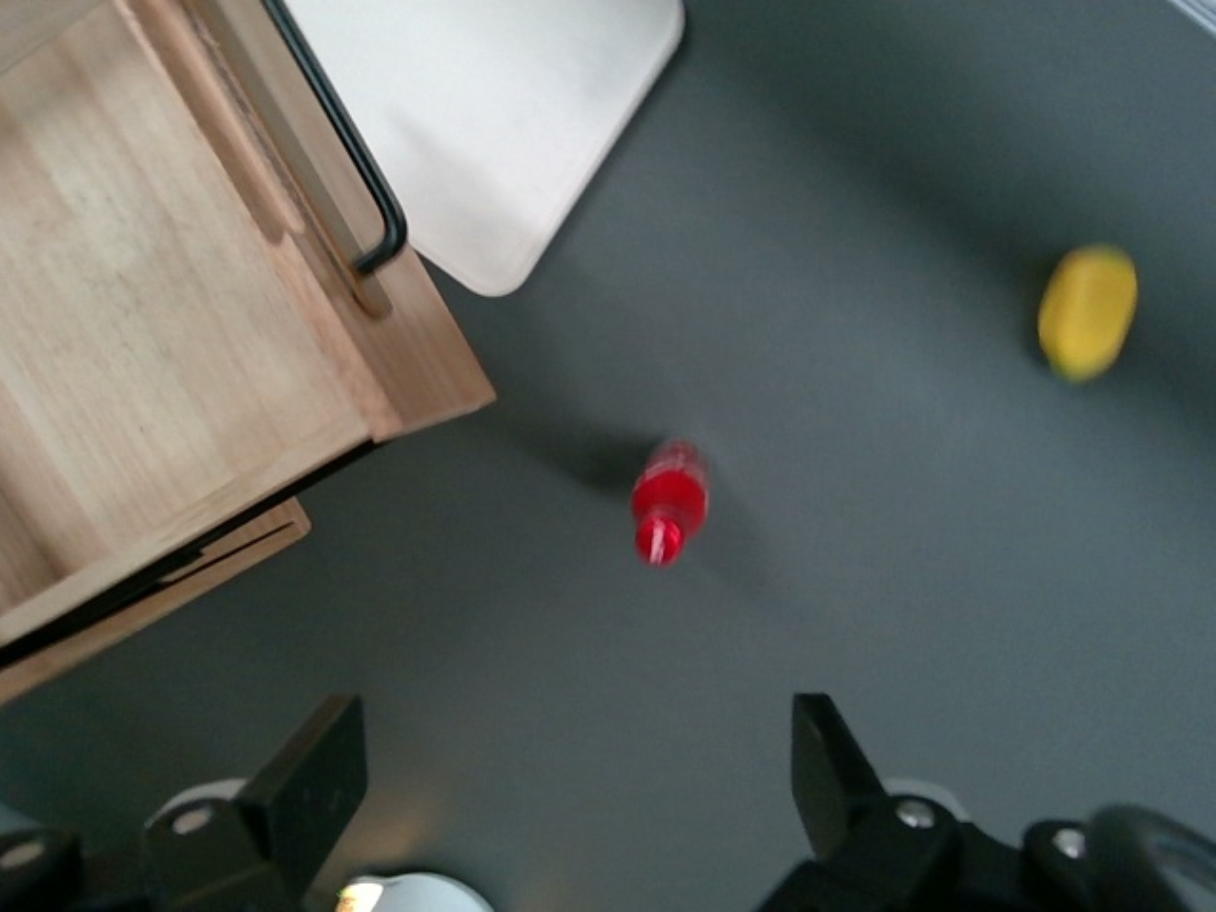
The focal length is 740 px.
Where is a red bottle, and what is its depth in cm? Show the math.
Position in the image: (665, 502)
Opposite edges: (631, 503), (707, 503)
Span in pixels = 707 − 631 = 76 px
Actual span ≈ 5.1 cm
Depth = focal length × actual span ÷ span in pixels = 740 × 5.1 ÷ 76 = 49.7 cm
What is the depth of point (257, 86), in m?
0.297
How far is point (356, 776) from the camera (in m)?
0.139
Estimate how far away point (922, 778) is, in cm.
63.9
